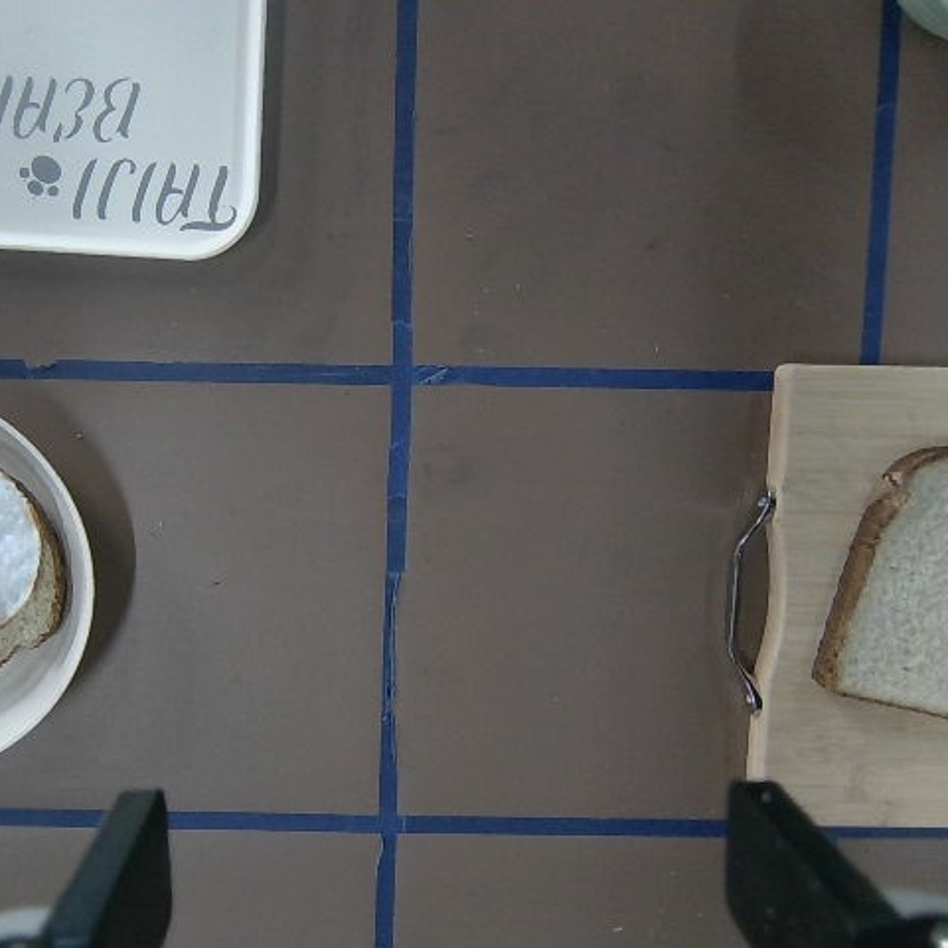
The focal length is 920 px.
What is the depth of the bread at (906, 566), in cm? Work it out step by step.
Real size: about 12.8 cm
Edges: (906, 455), (906, 708)
Size in pixels = 708 - 455 = 253 px
Distance from the camera = focal length * real size / size in pixels = 920 * 12.8 / 253 = 46.5 cm
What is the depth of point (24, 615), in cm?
45.7
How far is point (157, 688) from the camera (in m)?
0.48
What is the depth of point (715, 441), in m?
0.47
